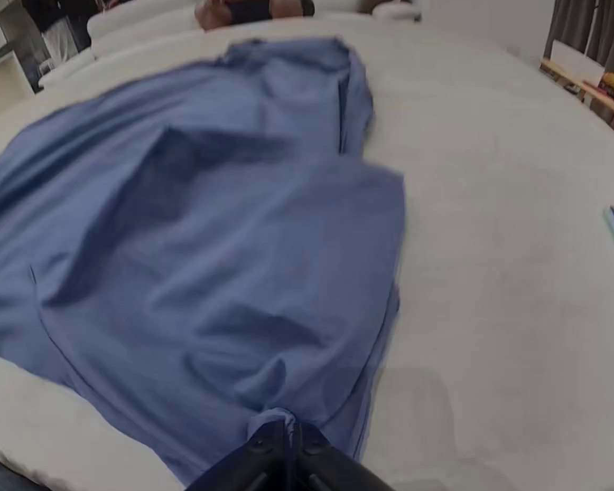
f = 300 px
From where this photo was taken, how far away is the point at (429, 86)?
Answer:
Looks like 33.2cm.
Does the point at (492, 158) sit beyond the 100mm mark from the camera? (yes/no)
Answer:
Yes.
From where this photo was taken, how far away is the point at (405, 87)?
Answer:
Its depth is about 32.4cm.
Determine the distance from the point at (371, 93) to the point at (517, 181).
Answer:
My estimate is 17.4cm.
